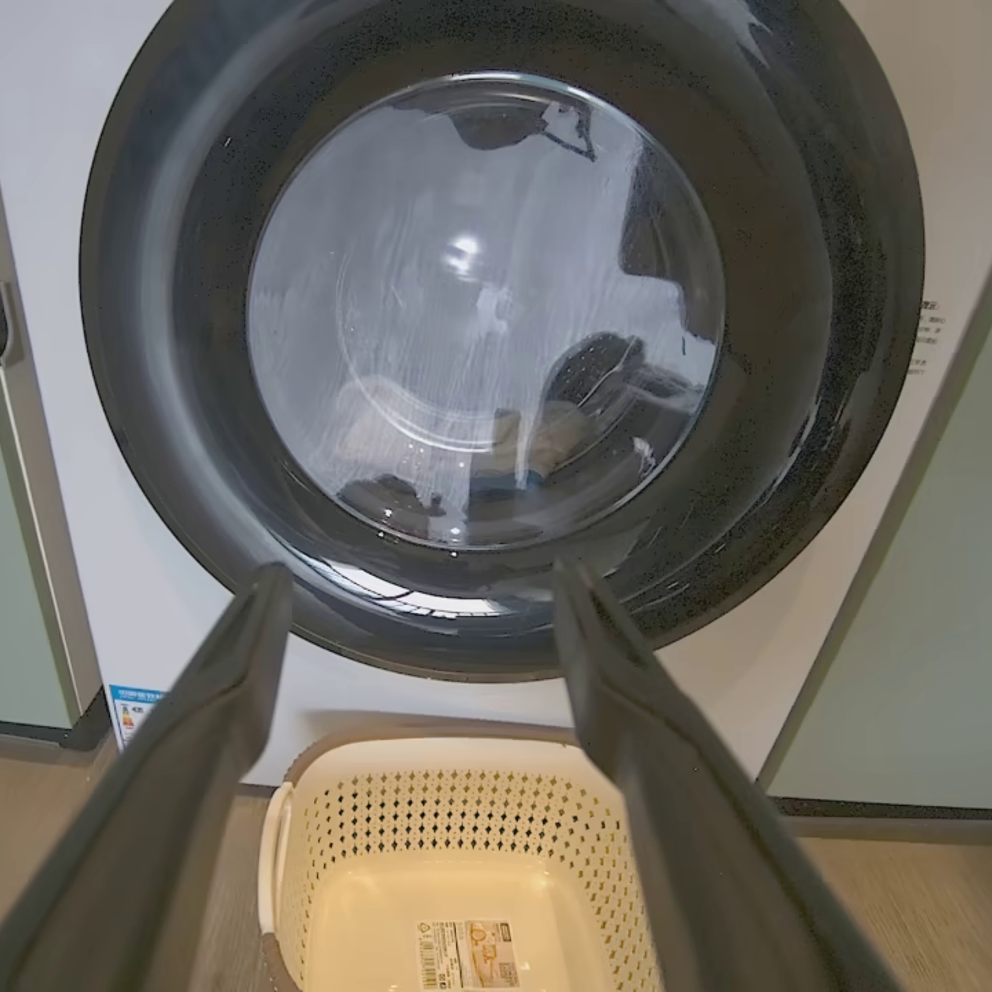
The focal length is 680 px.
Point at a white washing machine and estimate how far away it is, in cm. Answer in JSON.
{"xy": [513, 259], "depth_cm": 40.9}
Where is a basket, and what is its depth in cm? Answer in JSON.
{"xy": [445, 845], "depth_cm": 62.8}
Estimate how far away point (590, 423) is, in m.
0.451
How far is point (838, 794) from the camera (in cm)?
61.8
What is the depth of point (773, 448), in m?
0.410
